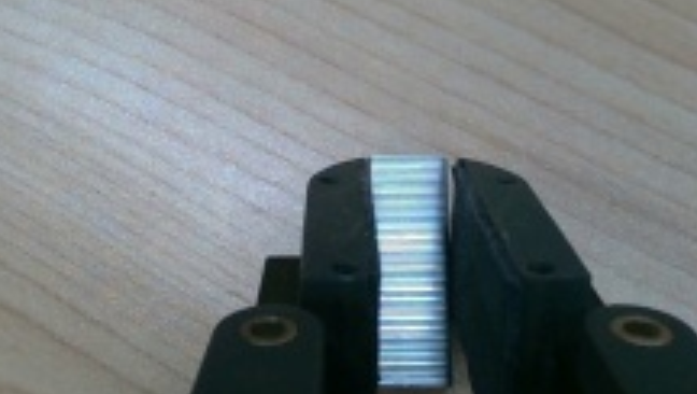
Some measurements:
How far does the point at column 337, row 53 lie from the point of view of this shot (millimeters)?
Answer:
129 mm
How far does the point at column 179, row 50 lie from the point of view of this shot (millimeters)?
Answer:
131 mm
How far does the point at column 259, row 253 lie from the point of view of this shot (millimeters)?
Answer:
118 mm
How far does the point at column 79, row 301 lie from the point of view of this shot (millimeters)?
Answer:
117 mm
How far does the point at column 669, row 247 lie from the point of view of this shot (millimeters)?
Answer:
115 mm
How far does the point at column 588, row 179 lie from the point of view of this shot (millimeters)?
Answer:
119 mm
